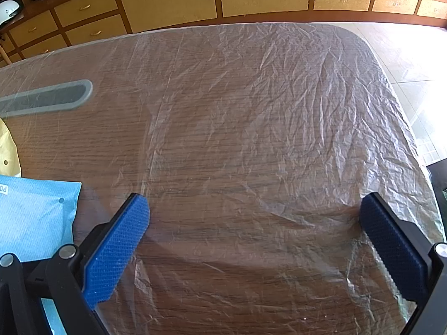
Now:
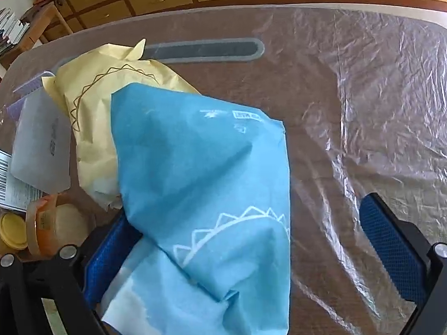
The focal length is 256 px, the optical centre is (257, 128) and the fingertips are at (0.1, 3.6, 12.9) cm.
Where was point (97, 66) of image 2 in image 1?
out of view
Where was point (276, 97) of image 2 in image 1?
[84, 153]
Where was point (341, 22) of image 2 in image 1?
[187, 44]
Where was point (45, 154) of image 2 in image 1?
out of view
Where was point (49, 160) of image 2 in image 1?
out of view
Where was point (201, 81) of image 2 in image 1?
[26, 137]
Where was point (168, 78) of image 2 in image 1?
[0, 136]
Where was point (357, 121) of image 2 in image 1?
[166, 181]
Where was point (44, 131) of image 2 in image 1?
out of view
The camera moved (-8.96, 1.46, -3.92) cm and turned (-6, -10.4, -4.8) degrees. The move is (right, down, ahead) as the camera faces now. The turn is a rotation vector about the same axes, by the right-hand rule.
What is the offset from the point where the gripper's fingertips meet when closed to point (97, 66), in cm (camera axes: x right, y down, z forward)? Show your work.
Same point in image 1: out of view, so can't triangulate
Estimated depth ≈ 14.3 cm
Right of the camera ≈ -10.7 cm
Down from the camera ≈ -4.2 cm
Offset = (right, down, depth) − fingertips = (-10.7, -4.2, 14.3) − (0.1, 3.6, 12.9) = (-10.8, -7.8, 1.4) cm
Between the fingers? no
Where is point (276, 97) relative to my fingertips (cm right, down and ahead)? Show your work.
Same point in image 1: (84, 153)
Lens distortion: too large to triangulate
Estimated depth ≈ 17.6 cm
Right of the camera = (x − centre x) × depth ÷ focal length = (276 − 257) × 17.6 ÷ 256 = 1.3 cm
Down from the camera = (y − centre y) × depth ÷ focal length = (97 − 128) × 17.6 ÷ 256 = -2.1 cm
Offset = (right, down, depth) − fingertips = (1.3, -2.1, 17.6) − (0.1, 3.6, 12.9) = (1.2, -5.7, 4.7) cm
Between the fingers? no
